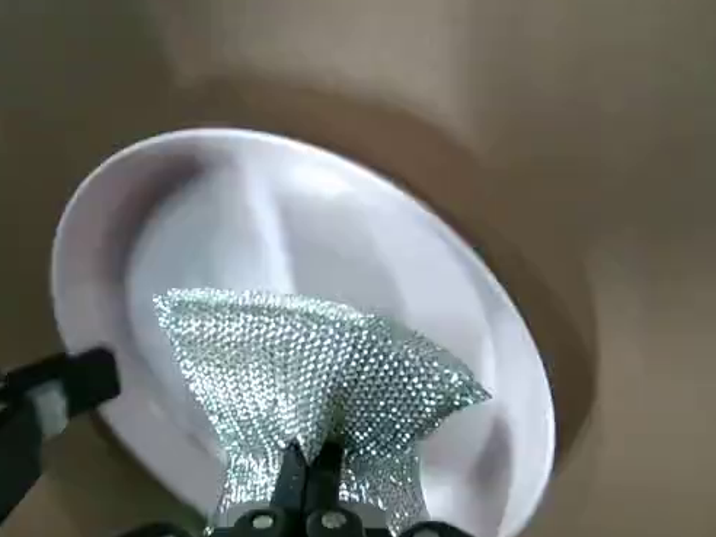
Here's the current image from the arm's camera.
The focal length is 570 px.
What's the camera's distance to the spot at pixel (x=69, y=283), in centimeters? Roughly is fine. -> It's 21 centimeters away.
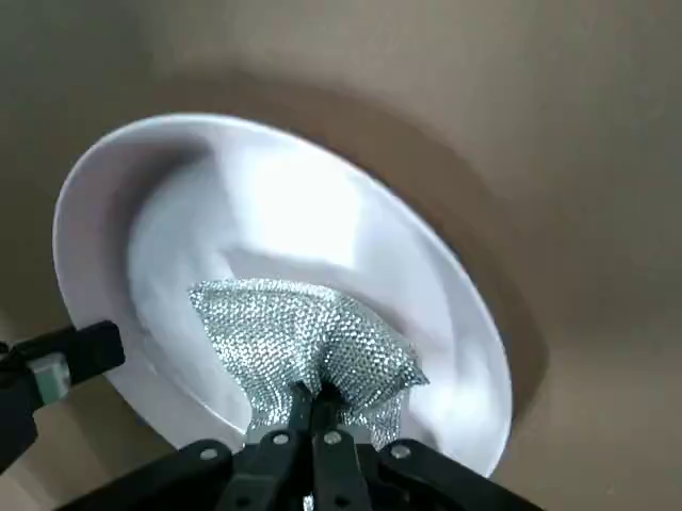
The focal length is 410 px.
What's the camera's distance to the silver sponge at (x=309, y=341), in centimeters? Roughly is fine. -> It's 14 centimeters away.
